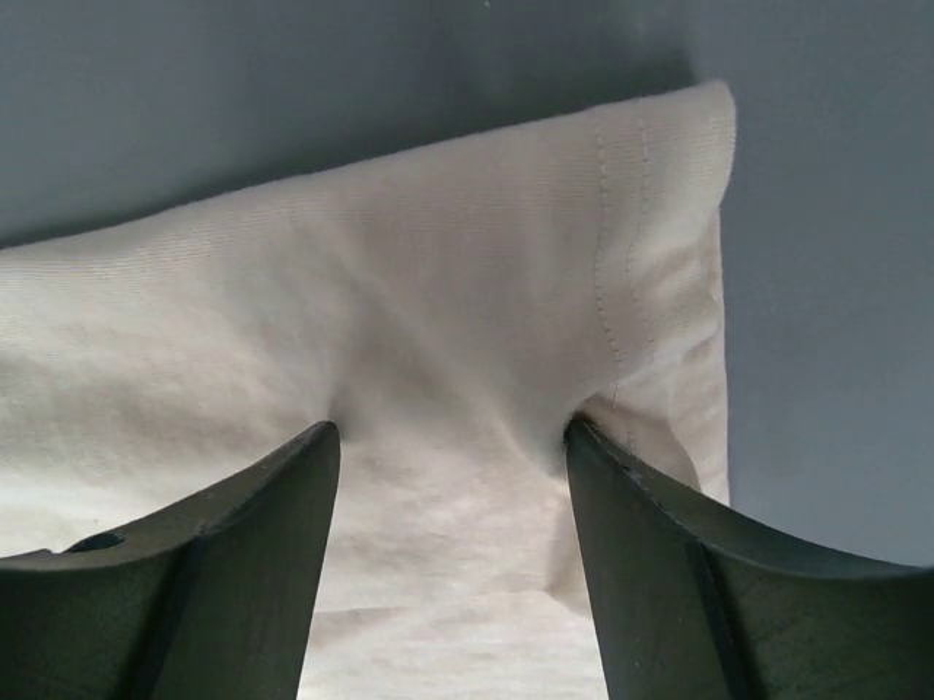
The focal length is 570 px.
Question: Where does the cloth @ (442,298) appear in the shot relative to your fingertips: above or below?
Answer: above

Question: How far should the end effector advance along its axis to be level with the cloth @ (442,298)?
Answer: 0.009m

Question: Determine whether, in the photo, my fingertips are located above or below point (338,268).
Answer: below

